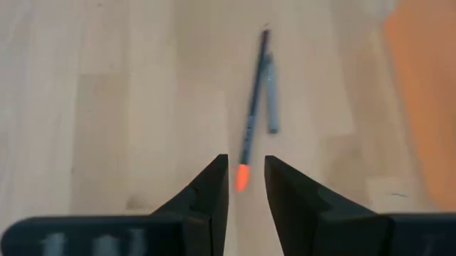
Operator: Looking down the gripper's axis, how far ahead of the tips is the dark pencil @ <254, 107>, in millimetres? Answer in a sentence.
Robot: For the fingertips to be even with the dark pencil @ <254, 107>, the arm must advance 132 mm.
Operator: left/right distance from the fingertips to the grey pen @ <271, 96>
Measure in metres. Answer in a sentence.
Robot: Relative to the jaws, the side-to-side position of the grey pen @ <271, 96> is 0.036 m right.
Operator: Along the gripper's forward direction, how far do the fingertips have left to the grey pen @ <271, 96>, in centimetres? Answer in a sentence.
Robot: Measured along the approach axis, the fingertips are short of the grey pen @ <271, 96> by 14.1 cm.
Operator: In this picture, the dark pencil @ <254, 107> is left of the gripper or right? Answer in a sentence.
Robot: Compared with the jaws, the dark pencil @ <254, 107> is off to the right.
